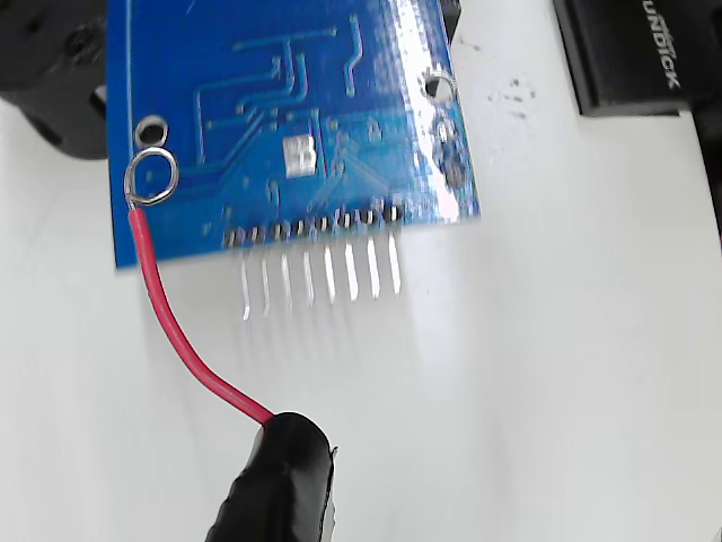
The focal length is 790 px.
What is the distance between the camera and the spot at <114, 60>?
187mm from the camera.

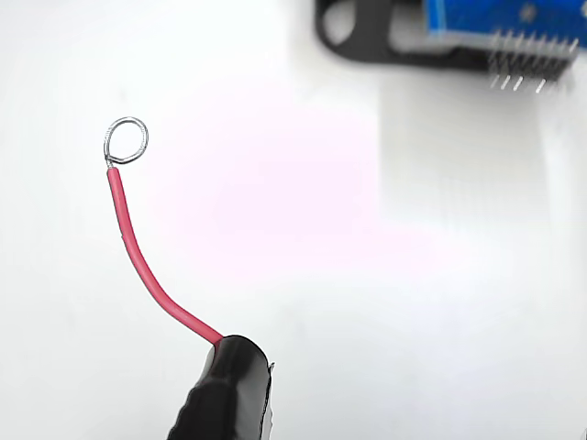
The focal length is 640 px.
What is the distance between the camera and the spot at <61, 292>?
284mm from the camera.

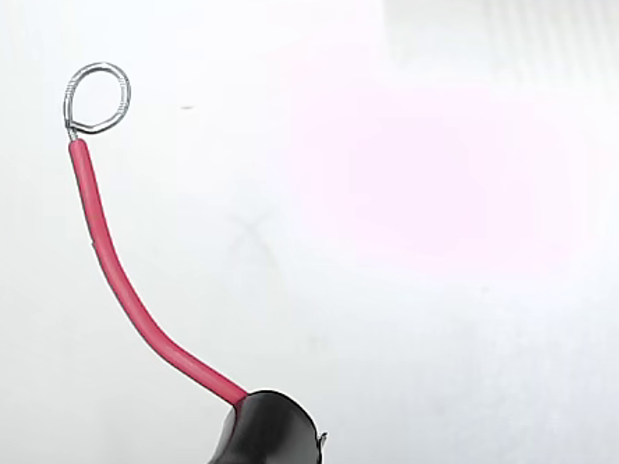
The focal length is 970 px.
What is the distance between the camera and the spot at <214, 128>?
270mm from the camera.

